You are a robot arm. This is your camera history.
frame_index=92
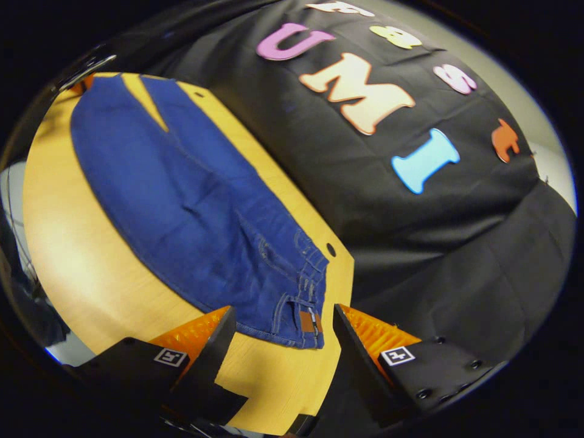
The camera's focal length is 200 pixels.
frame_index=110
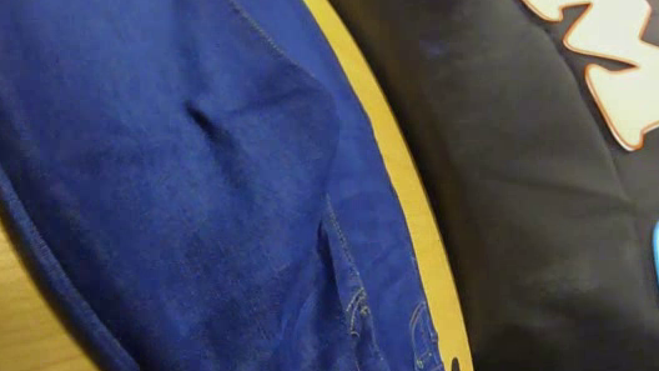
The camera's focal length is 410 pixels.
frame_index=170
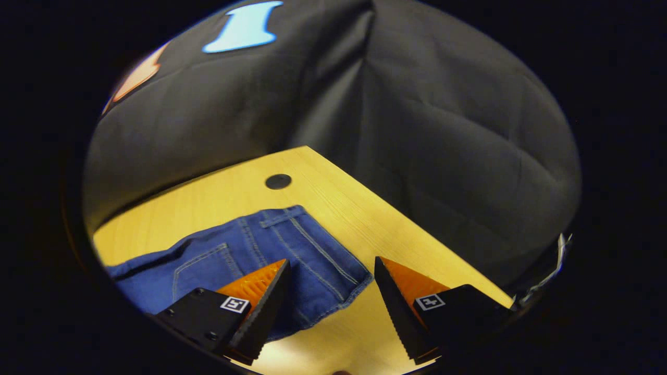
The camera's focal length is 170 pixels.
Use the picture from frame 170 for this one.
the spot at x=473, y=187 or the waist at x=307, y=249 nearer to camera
The waist at x=307, y=249 is the nearer one.
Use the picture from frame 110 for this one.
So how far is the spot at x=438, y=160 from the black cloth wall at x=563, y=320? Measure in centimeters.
I'd say 35.2 centimeters.
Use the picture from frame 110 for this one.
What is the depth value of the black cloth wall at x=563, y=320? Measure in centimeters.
Estimated at 53.6 centimeters.
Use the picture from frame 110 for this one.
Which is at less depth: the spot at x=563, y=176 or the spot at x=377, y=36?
the spot at x=563, y=176
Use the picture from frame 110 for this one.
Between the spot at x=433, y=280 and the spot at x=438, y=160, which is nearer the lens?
The spot at x=433, y=280 is nearer the lens.
